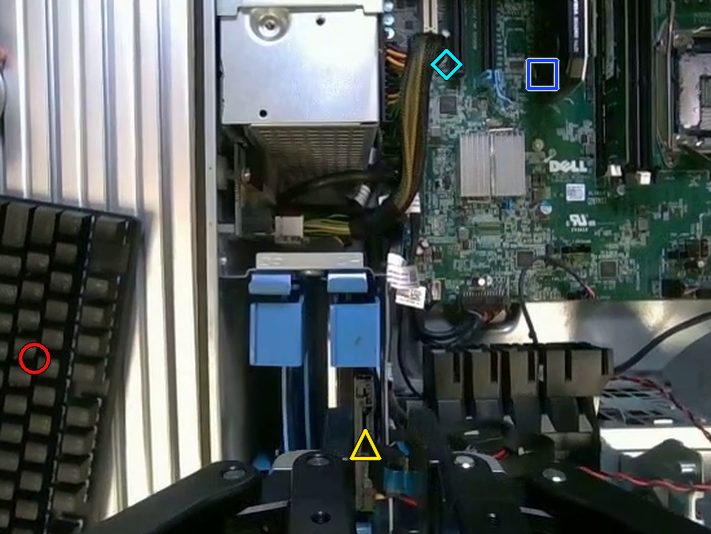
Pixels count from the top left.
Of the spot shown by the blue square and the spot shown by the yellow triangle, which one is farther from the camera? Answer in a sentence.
Of the pair the spot shown by the yellow triangle and the spot shown by the blue square, the one farther out is the spot shown by the blue square.
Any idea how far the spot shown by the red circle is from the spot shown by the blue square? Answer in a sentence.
The actual distance between the spot shown by the red circle and the spot shown by the blue square is close to 0.383 metres.
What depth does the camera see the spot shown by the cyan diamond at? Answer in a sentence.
From where the picture was taken, the spot shown by the cyan diamond is about 0.351 metres away.
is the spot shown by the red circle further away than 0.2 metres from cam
Yes
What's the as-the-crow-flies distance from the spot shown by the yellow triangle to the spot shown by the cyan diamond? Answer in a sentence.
The distance of the spot shown by the yellow triangle from the spot shown by the cyan diamond is about 0.260 metres.
